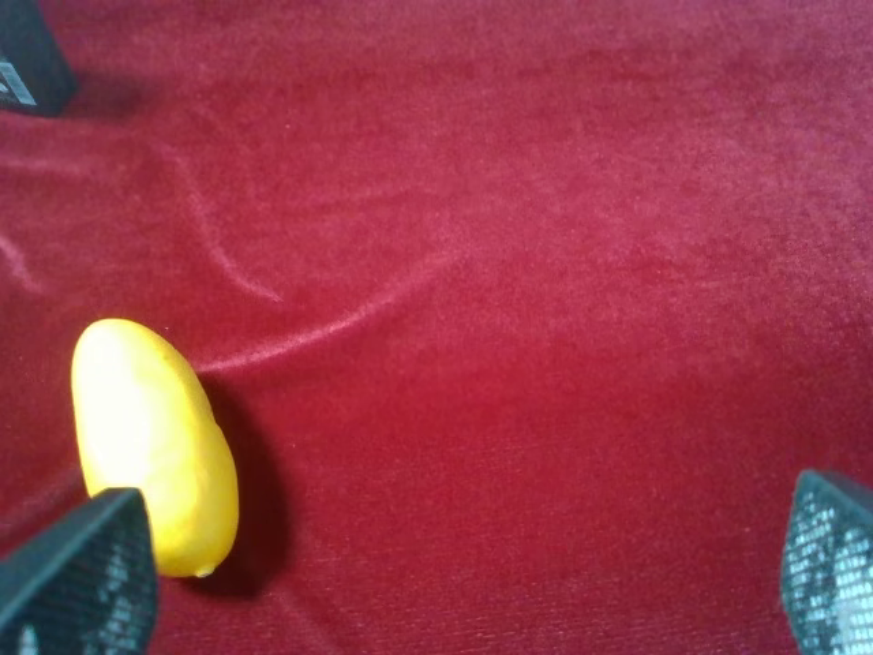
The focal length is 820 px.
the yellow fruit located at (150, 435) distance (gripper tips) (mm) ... 247
